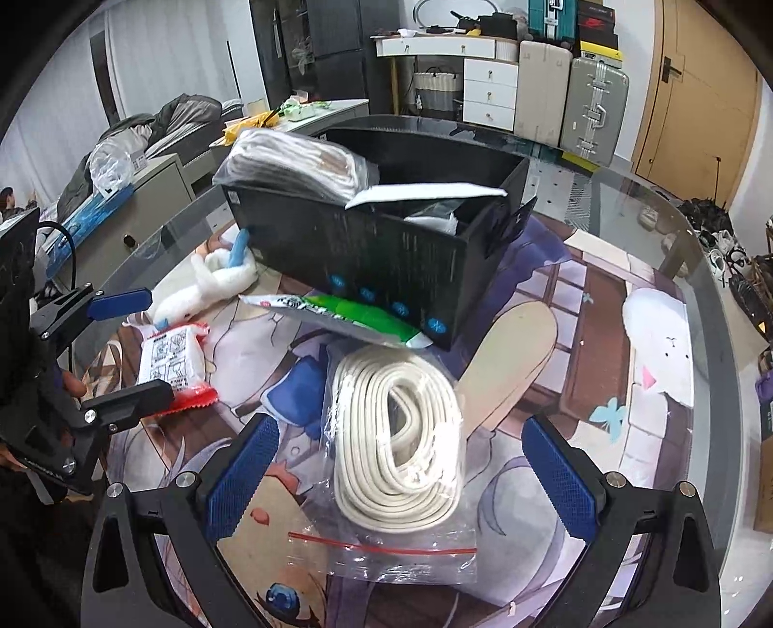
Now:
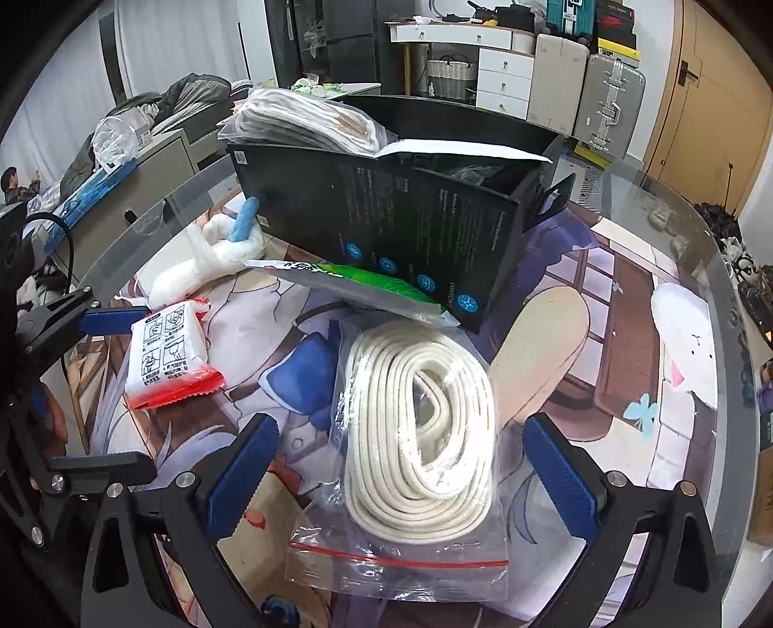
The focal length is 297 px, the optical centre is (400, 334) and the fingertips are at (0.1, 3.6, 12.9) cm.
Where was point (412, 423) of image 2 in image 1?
[387, 430]
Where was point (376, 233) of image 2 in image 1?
[355, 267]
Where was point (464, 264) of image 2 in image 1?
[429, 294]
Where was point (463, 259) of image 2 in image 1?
[428, 290]
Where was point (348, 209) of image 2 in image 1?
[330, 246]
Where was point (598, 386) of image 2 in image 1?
[564, 393]
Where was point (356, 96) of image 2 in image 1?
[337, 129]
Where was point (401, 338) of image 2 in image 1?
[377, 359]
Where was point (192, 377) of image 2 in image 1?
[191, 392]
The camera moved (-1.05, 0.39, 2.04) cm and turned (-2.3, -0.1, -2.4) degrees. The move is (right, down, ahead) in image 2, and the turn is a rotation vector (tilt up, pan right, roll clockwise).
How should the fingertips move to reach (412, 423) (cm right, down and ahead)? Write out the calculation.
Same point in image 1: (387, 430)
Lens distortion: small
With the camera's turn undone = (387, 430) rotated by (2.3, 0.1, 2.4) degrees = (384, 416)
Shift in x = 384 - 412 = -28 px
Pixels from centre = 384 - 400 = -16 px
Depth = (focal length * move right - pixels from centre * move ahead) / shift = (297 * (-1.05) - (-16) * 2.04) / (-28) = (-311.85 - (-32.64)) / (-28) = -279.21 / (-28) = 10.0 cm
Right of the camera = (x - centre x) * depth / focal length = (412 - 400) * 10.0 / 297 = 0.4 cm
Down from the camera = (y - centre y) * depth / focal length = (423 - 334) * 10.0 / 297 = 3.0 cm
From the fingertips = (right, down, depth) - fingertips = (0.4, 3.0, 10.0) - (0.1, 3.6, 12.9) = (0.3, -0.6, -2.9) cm
Would closing now pinch that exact spot? maybe
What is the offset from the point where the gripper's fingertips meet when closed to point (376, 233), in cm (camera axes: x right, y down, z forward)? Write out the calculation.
Same point in image 1: (355, 267)
Lens distortion: too large to triangulate
Depth ≈ 12.9 cm
Right of the camera ≈ -1.1 cm
Down from the camera ≈ -4.6 cm
From the fingertips = (right, down, depth) - fingertips = (-1.1, -4.6, 12.9) - (0.1, 3.6, 12.9) = (-1.2, -8.2, 0.0) cm
Would closing now pinch that exact spot? no
